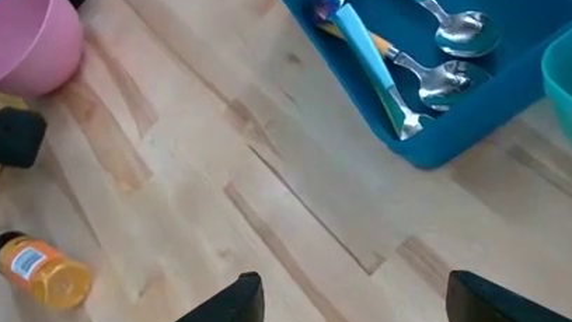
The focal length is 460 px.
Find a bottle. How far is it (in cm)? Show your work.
Position in the image: (42, 272)
Edges: (26, 290), (52, 247)
Size in the image = √((52 − 26)² + (290 − 247)²) = 50 px
Actual size ≈ 4.4 cm
Depth = focal length × actual size ÷ size in the image = 460 × 4.4 ÷ 50 = 40.5 cm
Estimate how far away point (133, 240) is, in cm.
43.2
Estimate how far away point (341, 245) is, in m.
0.336
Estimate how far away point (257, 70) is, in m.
0.426
